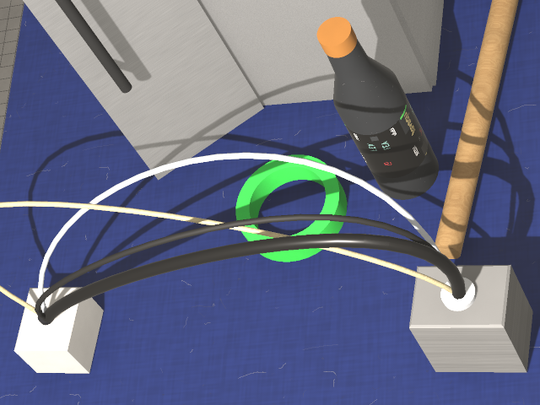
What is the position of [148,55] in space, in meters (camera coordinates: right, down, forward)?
(-0.112, -0.135, 1.634)

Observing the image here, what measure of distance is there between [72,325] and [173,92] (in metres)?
0.239

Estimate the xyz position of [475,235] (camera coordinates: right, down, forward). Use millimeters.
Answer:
(186, 30, 1611)

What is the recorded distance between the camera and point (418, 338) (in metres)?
1.498

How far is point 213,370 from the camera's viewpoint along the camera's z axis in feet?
5.354

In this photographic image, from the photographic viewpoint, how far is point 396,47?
1.651 meters

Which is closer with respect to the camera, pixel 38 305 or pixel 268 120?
pixel 38 305

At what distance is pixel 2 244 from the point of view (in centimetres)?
179.0

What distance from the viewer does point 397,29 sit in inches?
64.01

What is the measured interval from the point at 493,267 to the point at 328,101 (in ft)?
1.077

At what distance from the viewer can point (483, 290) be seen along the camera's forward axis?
58.04 inches

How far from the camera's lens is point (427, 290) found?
1492mm

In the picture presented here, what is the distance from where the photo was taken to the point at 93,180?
1.792 metres

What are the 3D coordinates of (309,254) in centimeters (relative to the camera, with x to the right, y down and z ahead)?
(3.7, 4.8, 165.6)

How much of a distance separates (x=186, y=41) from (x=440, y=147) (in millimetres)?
259

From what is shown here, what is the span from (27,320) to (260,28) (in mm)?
349

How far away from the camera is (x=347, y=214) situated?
1.669m

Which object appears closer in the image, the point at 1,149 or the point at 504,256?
the point at 504,256

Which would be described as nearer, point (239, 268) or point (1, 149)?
point (239, 268)

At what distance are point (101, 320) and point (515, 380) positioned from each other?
16.28 inches

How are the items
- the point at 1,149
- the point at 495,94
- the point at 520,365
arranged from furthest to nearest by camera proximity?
the point at 1,149
the point at 495,94
the point at 520,365

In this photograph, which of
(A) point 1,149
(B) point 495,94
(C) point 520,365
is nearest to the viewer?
(C) point 520,365

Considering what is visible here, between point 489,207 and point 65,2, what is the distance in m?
0.430
